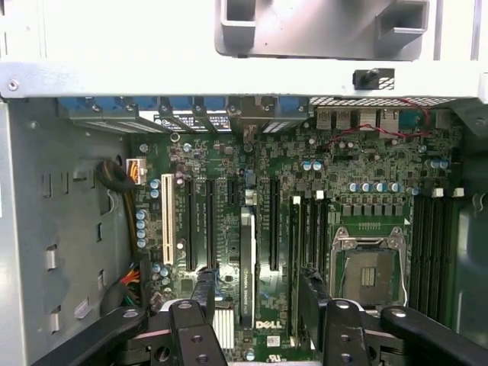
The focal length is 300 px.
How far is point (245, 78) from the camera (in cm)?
13.8
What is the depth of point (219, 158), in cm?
29.0
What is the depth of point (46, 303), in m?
0.170
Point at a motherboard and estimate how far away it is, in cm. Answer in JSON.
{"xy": [324, 223], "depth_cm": 29.4}
